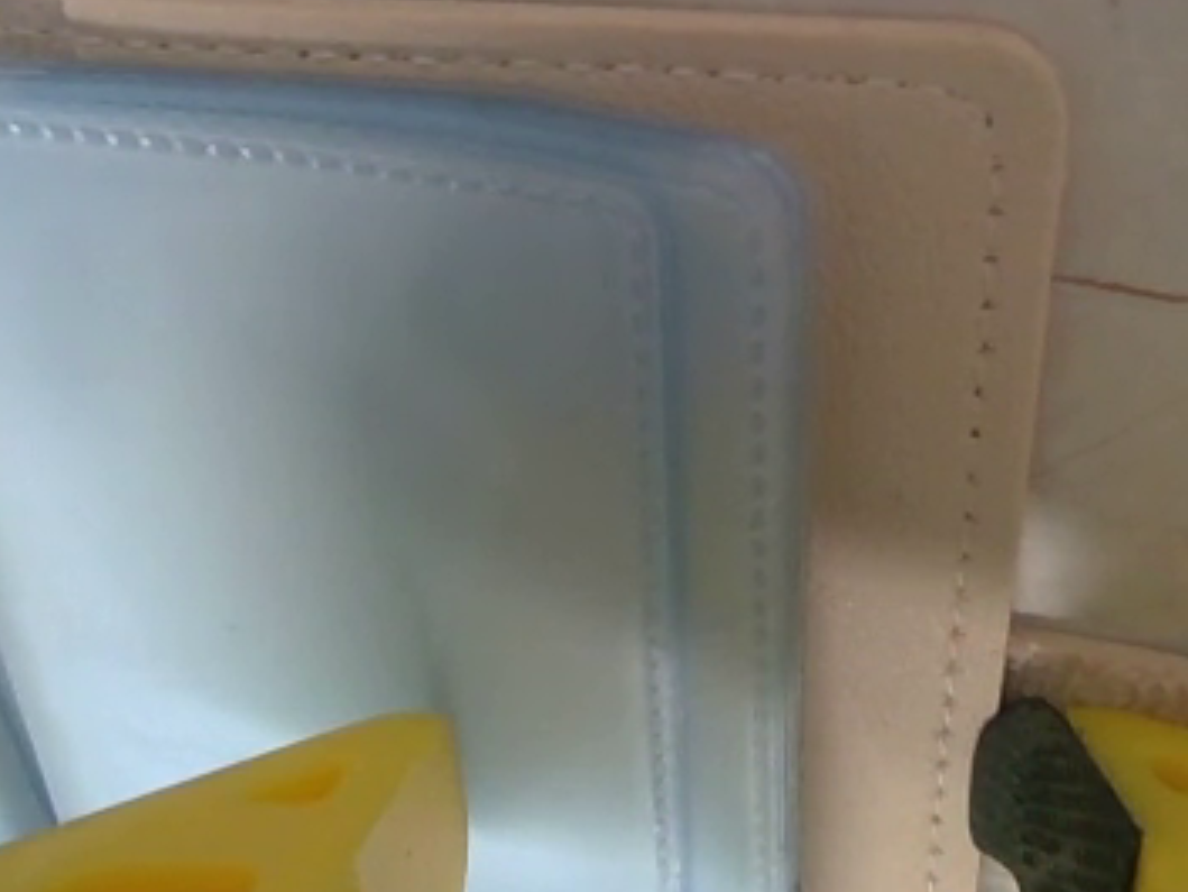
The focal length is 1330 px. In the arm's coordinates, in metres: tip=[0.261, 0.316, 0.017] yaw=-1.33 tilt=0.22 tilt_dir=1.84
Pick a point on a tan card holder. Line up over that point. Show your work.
Tan card holder: at (920, 132)
Spot straight below the gripper: (744, 772)
Gap right in the picture: about 0.010 m
Gap up in the picture: about 0.048 m
Picture right, in the arm's axes = (cos(yaw), sin(yaw)) = (cos(-1.33), sin(-1.33)) = (0.238, -0.971)
Picture up, in the arm's axes = (-sin(yaw), cos(yaw)) = (0.971, 0.238)
Move = gap right * picture right + gap up * picture up = 0.010 * (0.238, -0.971) + 0.048 * (0.971, 0.238) = (0.049, 0.002) m
Target = tip + move = (0.261, 0.316) + (0.049, 0.002) = (0.310, 0.318) m
Distance to move = sqrt(0.049^2 + 0.002^2) = 0.049 m
Lined up to begin with (within 0.02 m)? 0.049 >= 0.02, so no
